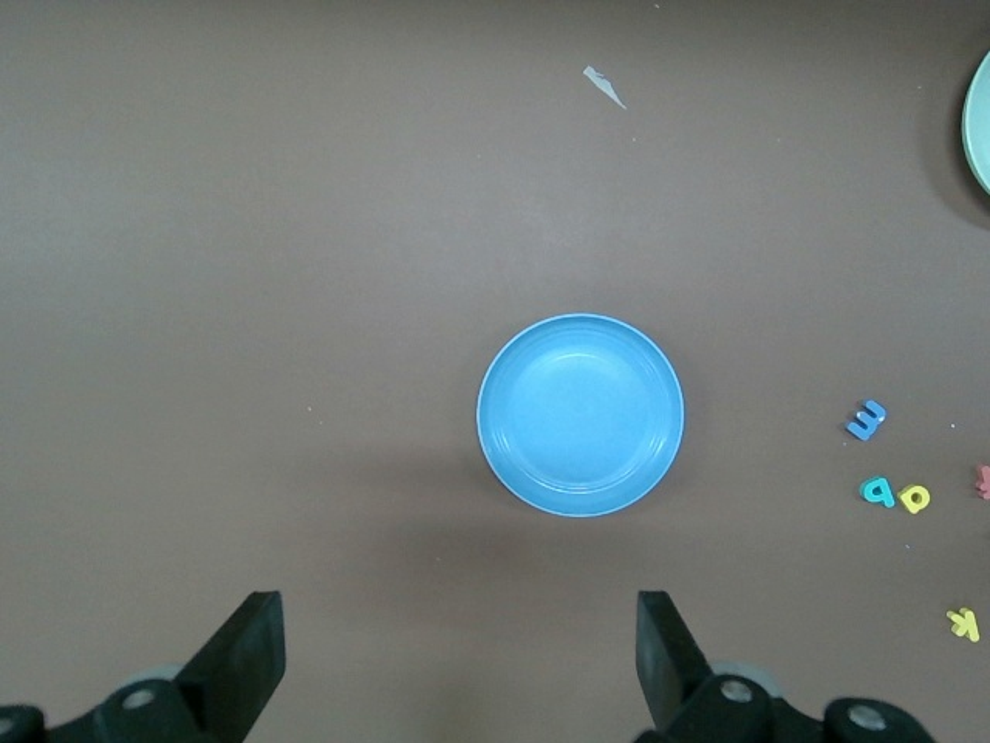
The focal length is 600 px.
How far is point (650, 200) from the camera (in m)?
0.578
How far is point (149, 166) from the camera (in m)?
0.594
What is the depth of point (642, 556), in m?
0.608
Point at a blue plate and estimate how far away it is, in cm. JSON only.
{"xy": [579, 398], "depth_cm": 59.1}
